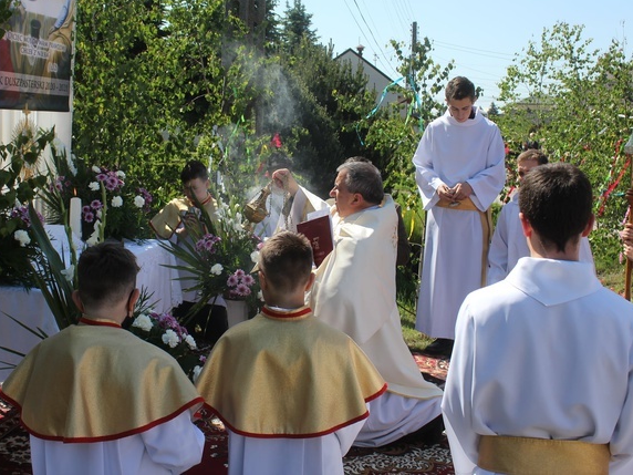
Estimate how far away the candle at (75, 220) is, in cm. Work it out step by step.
Opposite edges: (76, 197), (75, 237)
Actual size ≈ 25.8 cm
Apparent size = √((76 − 75)² + (237 − 197)²) = 40 px
Focal length ≈ 800 px
Distance from the camera = focal length × actual size / apparent size = 800 × 25.8 / 40 = 516.0 cm
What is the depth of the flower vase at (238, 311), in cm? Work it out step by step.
Opposite edges: (231, 299), (231, 327)
Actual size ≈ 18.0 cm
Apparent size = 327 − 299 = 28 px
Distance from the camera = focal length × actual size / apparent size = 800 × 18.0 / 28 = 514.3 cm
